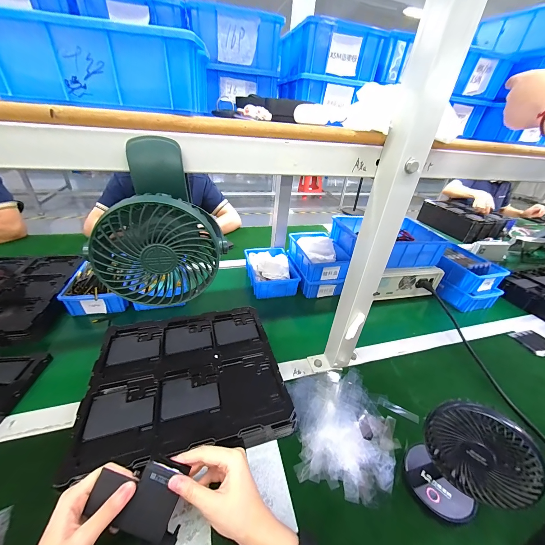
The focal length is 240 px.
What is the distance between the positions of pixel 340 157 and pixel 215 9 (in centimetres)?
26.7

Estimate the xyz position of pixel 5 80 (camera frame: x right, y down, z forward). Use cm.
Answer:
(-25.8, -18.5, 23.7)

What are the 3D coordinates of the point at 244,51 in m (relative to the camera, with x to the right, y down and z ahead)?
(-0.042, -0.330, 0.366)

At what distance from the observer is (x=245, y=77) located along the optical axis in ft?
1.252

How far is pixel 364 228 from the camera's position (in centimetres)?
38.7

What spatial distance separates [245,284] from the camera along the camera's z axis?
820 mm

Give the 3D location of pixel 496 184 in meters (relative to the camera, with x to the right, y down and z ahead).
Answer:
(1.512, -0.596, 1.652)

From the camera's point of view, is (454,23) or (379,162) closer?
(454,23)

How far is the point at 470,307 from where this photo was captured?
0.751m

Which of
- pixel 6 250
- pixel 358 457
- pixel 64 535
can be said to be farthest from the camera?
pixel 6 250

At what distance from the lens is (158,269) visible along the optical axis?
0.238m

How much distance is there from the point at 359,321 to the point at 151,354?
40.3cm

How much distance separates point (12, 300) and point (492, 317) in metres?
1.331

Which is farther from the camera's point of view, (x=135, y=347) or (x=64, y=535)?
(x=135, y=347)

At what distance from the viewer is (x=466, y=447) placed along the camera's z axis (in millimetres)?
282

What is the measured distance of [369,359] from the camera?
55.7 centimetres

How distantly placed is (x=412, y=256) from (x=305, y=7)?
2.250 feet

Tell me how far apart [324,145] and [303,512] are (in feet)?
1.610

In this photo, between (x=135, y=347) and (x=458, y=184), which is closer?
(x=135, y=347)

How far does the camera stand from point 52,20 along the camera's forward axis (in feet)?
0.718

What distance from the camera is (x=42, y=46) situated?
8.84 inches

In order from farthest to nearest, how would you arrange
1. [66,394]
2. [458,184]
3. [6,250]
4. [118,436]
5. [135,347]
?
1. [458,184]
2. [6,250]
3. [66,394]
4. [135,347]
5. [118,436]

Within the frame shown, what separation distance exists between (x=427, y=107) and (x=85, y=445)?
0.614 m
